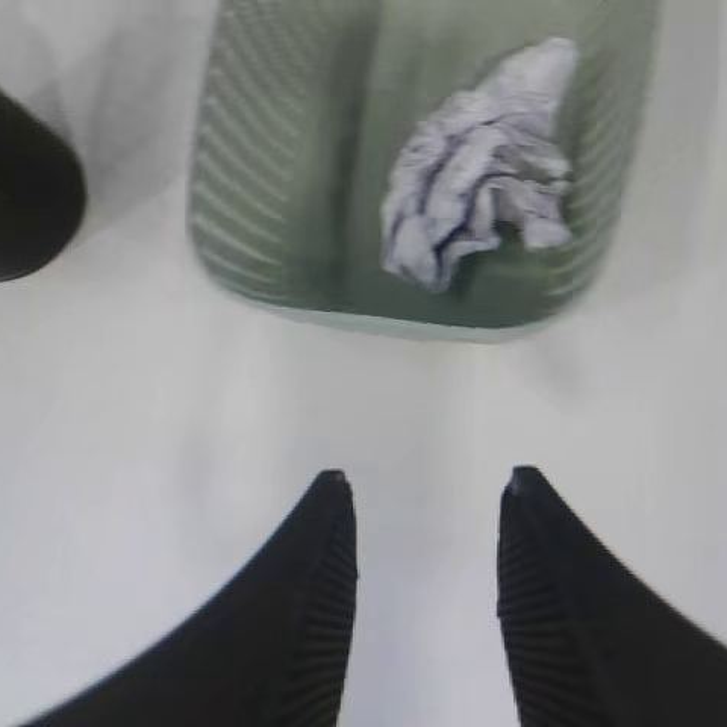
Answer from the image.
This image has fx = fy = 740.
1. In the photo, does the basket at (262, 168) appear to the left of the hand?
Yes
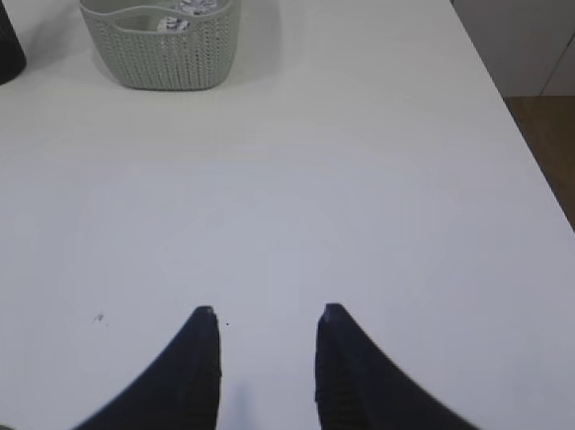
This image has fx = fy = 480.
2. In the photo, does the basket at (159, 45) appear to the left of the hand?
Yes
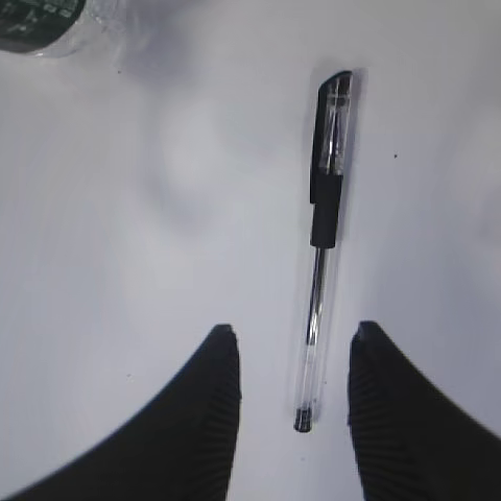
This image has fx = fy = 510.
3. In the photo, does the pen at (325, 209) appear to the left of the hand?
No
